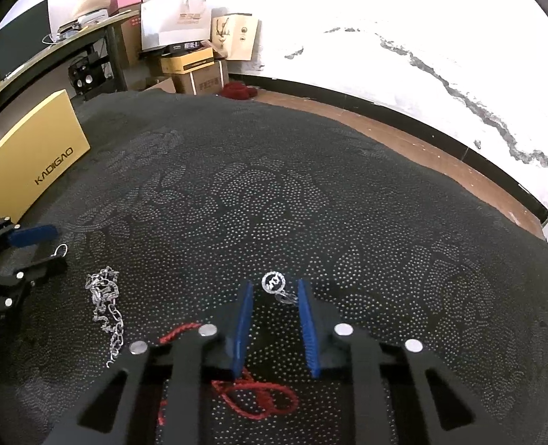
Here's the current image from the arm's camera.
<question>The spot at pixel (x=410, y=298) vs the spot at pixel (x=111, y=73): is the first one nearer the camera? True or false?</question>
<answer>true</answer>
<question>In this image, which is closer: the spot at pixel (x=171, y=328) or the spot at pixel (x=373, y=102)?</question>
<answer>the spot at pixel (x=171, y=328)</answer>
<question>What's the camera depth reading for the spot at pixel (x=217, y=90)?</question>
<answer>1303 mm</answer>
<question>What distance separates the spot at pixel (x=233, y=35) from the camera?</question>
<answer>1061 mm</answer>
